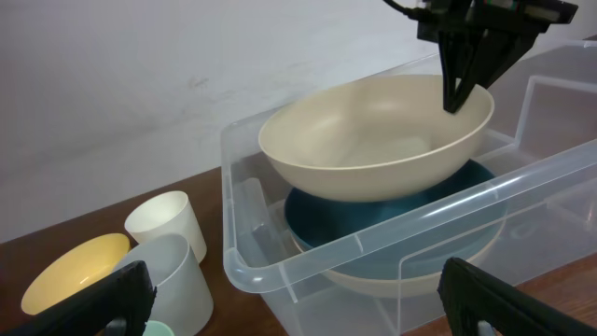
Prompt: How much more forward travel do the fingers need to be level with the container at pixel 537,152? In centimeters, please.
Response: 27.7 cm.

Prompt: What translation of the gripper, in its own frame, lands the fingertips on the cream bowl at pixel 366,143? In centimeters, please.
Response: 7.4 cm right; 5.1 cm down; 24.6 cm forward.

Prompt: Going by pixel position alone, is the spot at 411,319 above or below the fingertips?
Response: Below.

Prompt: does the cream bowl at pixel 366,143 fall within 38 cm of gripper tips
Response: Yes.

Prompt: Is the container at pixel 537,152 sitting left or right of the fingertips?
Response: Right.

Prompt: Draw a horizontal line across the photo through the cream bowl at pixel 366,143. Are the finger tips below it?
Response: Yes.

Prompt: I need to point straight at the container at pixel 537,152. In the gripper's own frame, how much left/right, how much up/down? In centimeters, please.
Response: 29.9 cm right; 7.5 cm down.

